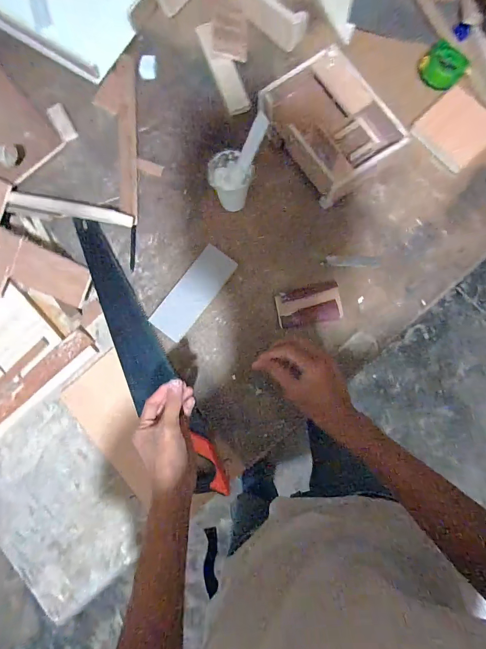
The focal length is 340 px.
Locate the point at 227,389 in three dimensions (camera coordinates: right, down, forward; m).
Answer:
(-0.027, 0.112, 0.581)

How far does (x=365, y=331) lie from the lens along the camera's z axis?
1.882 feet

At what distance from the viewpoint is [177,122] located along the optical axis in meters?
0.627

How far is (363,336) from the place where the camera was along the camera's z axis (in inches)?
22.50

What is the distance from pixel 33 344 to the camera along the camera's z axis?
2.069 feet

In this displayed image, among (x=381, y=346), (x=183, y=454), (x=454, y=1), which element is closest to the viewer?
(x=183, y=454)

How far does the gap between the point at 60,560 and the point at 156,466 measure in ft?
1.292

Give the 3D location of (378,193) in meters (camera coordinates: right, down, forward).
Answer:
(0.240, -0.232, 0.599)

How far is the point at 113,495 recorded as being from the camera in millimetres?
617

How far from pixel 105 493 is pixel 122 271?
40.4 centimetres

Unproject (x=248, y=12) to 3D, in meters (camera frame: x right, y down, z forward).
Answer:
(0.011, -0.588, 0.639)

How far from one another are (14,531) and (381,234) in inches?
33.32

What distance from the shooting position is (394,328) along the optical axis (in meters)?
0.577

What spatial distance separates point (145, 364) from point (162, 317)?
0.086 metres

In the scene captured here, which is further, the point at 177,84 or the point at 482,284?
the point at 482,284

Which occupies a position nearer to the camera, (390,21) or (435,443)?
(390,21)

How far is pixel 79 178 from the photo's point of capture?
0.617m

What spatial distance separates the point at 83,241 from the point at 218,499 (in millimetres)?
512

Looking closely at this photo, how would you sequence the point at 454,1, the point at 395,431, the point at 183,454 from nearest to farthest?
the point at 183,454 → the point at 454,1 → the point at 395,431

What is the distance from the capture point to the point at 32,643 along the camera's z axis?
4.591 feet

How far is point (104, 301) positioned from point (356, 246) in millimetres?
449

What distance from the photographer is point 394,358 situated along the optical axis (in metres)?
1.406

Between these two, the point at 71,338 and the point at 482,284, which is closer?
the point at 71,338
